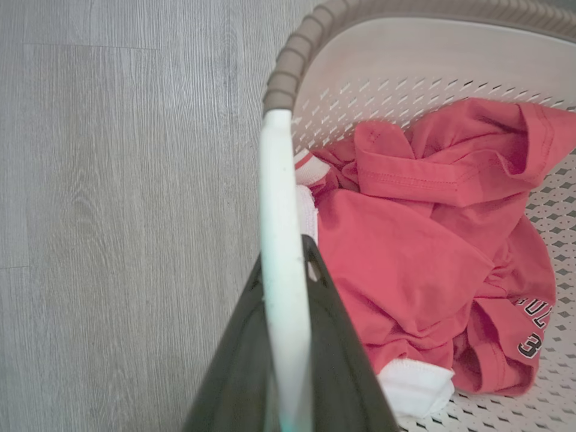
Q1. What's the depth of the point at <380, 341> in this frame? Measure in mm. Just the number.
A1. 173

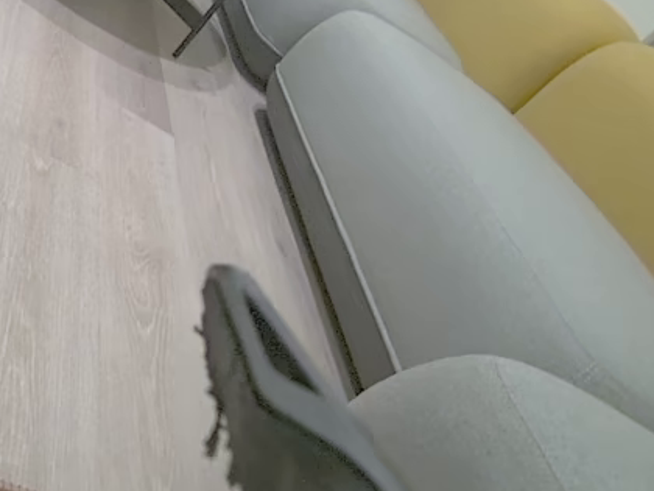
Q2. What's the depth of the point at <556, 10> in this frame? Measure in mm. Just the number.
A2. 2275

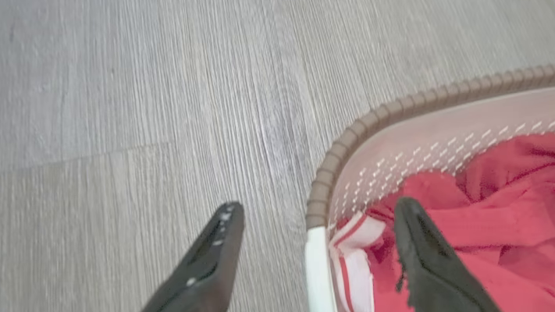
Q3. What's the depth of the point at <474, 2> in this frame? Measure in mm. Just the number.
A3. 405

